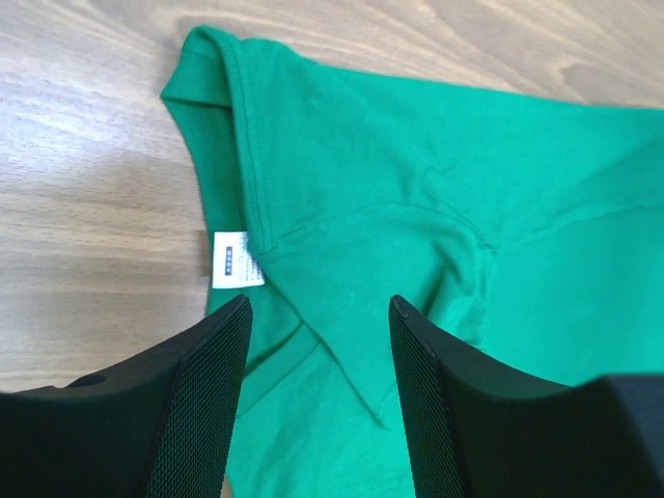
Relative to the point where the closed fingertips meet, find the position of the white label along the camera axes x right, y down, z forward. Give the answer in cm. (-4.7, -0.8, 6.5)
